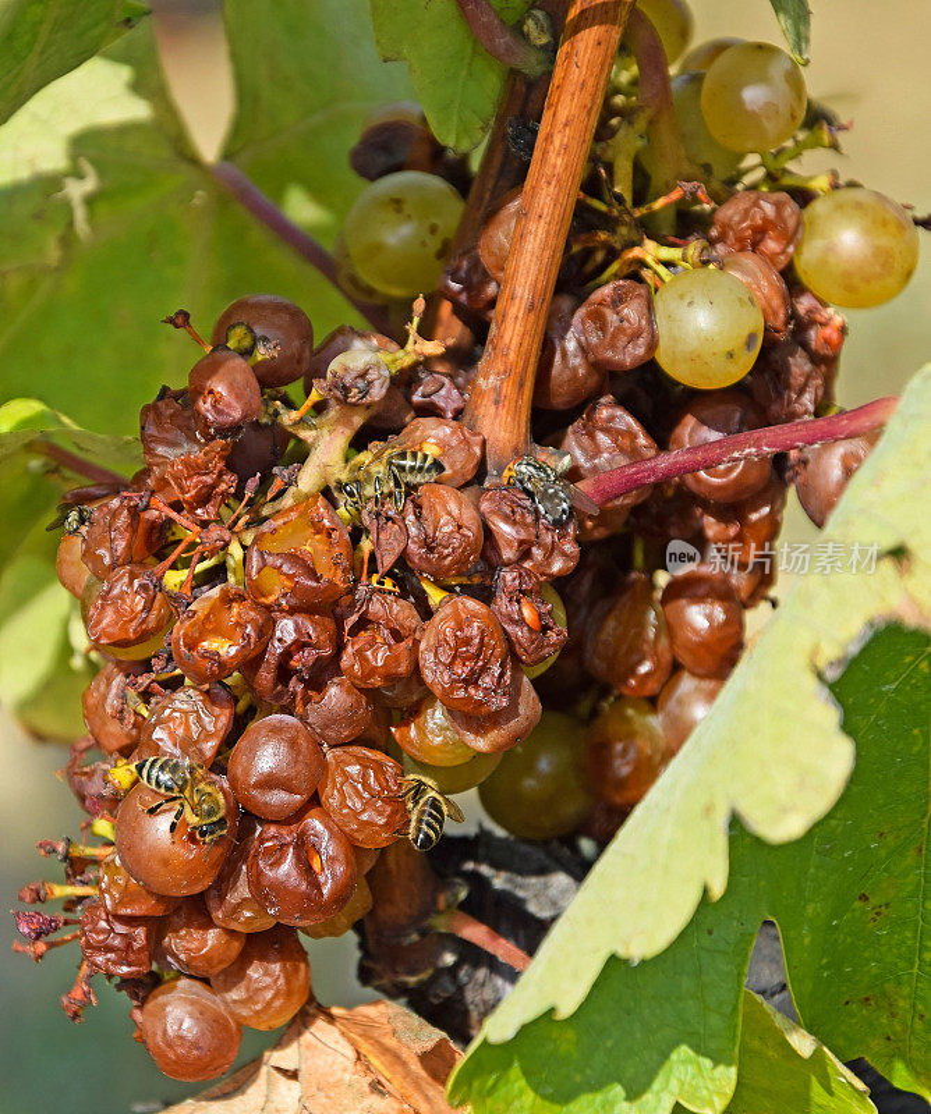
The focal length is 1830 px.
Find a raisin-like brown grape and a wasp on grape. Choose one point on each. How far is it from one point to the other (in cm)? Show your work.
Raisin-like brown grape: pixel (167, 847), depth ~ 20.4 cm
Wasp on grape: pixel (183, 794), depth ~ 20.3 cm
Gap across the image ~ 0.6 cm
Depth gap = 20.4 - 20.3 = 0.1 cm
Distance = sqrt(gap across the image**2 + depth gap**2) = sqrt(0.6**2 + 0.1**2) = 0.6 cm
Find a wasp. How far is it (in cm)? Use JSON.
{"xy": [386, 476], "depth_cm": 20.6}
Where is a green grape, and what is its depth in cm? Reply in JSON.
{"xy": [402, 231], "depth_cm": 25.0}
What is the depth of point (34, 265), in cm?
29.6
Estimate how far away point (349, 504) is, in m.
0.209
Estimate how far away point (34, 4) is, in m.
0.237
